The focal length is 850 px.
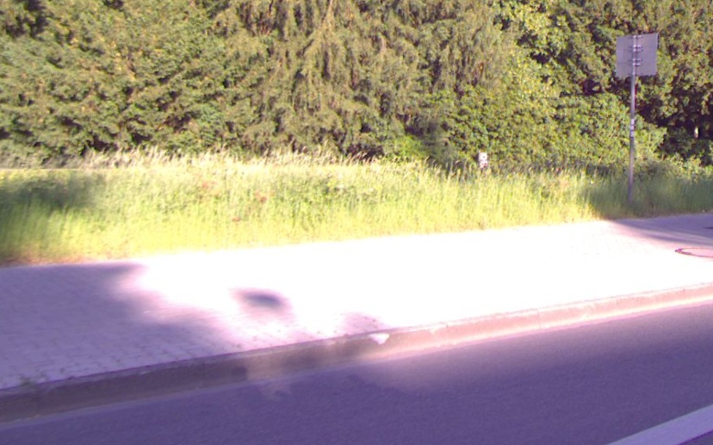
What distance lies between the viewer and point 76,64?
26713 millimetres

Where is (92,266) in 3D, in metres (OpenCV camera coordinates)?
(-2.74, 0.42, 9.49)

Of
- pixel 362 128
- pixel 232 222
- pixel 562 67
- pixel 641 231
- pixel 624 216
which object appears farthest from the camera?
pixel 562 67

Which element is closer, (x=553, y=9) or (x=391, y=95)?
(x=391, y=95)

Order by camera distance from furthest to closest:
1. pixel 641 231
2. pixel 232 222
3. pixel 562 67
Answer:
pixel 562 67 → pixel 641 231 → pixel 232 222

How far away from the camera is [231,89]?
1193 inches

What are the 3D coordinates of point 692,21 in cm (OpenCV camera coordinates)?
(1372, -786, 3302)

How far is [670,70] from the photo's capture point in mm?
33315

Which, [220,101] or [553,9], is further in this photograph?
[553,9]

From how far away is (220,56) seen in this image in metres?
30.2

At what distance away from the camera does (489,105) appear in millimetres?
29858

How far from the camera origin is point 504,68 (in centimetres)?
3103

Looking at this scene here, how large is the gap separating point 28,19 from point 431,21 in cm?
1565

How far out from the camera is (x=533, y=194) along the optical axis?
1470 cm

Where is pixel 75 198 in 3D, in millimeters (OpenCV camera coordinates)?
(-3433, -314, 11101)

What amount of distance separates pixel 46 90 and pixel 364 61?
10772 millimetres

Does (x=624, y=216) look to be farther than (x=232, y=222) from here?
Yes

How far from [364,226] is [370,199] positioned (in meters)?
0.87

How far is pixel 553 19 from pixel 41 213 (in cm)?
3029

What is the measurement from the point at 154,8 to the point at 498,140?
12799 millimetres

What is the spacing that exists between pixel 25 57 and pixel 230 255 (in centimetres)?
2354

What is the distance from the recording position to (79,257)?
10076 millimetres

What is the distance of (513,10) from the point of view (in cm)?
3404
